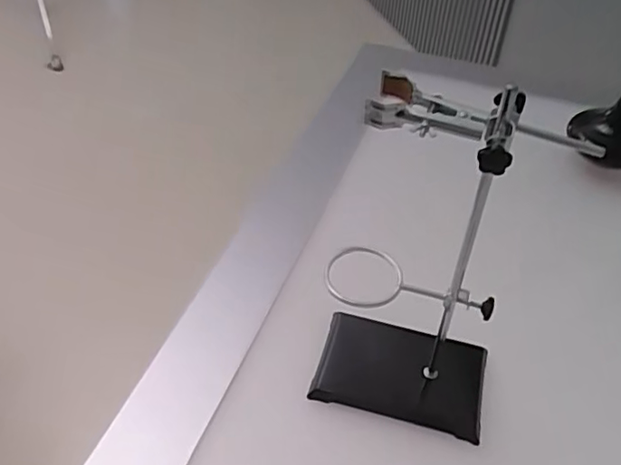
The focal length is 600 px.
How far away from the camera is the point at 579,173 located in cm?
90.8

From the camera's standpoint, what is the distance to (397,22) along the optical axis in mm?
1289

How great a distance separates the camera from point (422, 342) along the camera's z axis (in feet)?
2.411

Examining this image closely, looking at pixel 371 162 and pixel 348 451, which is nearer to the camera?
pixel 348 451

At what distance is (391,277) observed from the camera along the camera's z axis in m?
0.653

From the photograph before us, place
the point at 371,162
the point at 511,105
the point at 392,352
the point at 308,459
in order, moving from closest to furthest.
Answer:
the point at 511,105 → the point at 308,459 → the point at 392,352 → the point at 371,162

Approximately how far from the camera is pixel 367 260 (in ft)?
2.110

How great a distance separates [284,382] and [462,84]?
80.8cm

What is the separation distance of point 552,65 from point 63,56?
1990 millimetres

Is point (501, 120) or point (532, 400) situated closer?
point (501, 120)

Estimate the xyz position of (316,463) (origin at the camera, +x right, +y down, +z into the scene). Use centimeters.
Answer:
(0.6, 25.3, 65.7)

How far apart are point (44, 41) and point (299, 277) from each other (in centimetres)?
229.6

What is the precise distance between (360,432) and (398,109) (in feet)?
1.238

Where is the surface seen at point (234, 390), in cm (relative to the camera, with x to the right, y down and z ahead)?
(-8.9, 18.3, 69.7)

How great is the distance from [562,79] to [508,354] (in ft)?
2.194

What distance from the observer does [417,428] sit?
663 mm

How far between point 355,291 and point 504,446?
24.3 cm

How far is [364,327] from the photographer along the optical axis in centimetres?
75.2

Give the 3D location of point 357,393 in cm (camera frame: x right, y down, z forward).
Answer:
(5.5, 19.0, 71.1)

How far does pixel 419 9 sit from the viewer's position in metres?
1.321

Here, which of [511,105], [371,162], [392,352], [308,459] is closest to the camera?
[511,105]

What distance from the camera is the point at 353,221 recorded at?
34.47 inches

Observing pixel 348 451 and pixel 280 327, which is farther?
pixel 280 327
